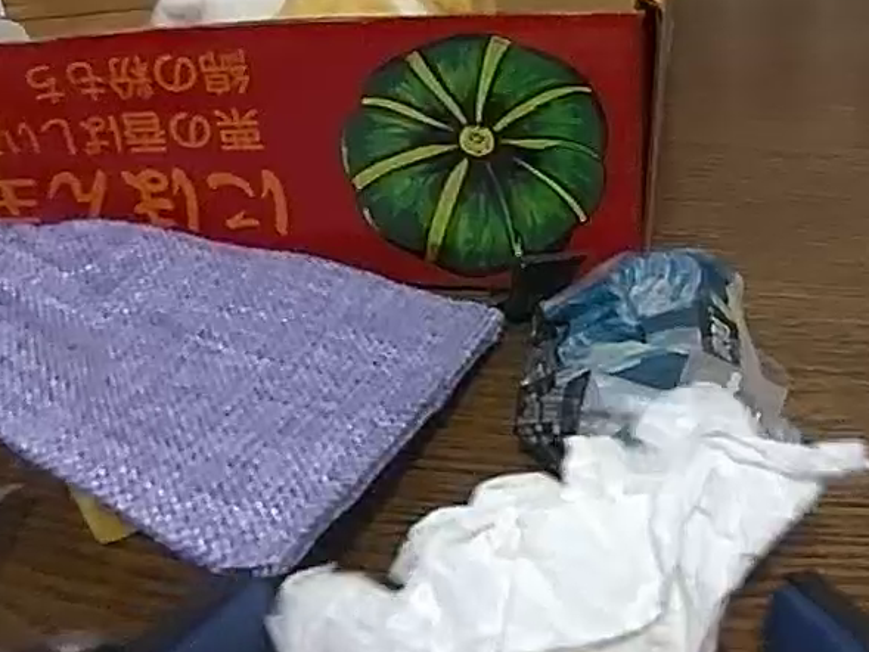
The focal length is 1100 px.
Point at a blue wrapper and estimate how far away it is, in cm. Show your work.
Position in the image: (641, 338)
Opposite edges: (525, 370), (752, 337)
Size in pixels = √((752 - 525)² + (370 - 337)²) = 229 px
Real size ≈ 4.7 cm
Depth = focal length · real size / size in pixels = 1100 · 4.7 / 229 = 22.6 cm
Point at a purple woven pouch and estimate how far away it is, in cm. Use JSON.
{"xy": [183, 375], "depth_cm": 20.6}
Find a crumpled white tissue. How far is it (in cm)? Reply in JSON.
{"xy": [582, 626], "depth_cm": 14.7}
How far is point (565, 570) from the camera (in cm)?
15.3
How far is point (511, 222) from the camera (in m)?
0.249
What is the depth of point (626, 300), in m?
0.220
